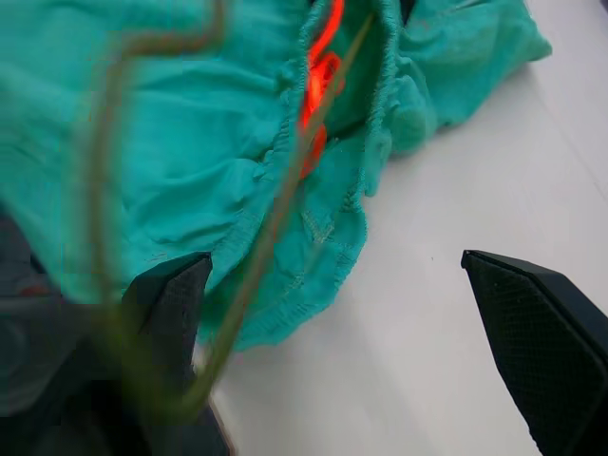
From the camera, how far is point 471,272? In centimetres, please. Somewhere near 9.9 centimetres.
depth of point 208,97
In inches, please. Close to 8.0 inches.
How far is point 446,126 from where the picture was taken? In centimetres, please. 27.8 centimetres, roughly.
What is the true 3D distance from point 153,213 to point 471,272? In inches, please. That's roughly 5.6 inches.
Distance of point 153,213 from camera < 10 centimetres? no
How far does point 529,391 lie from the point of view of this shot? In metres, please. About 0.074 metres from the camera.
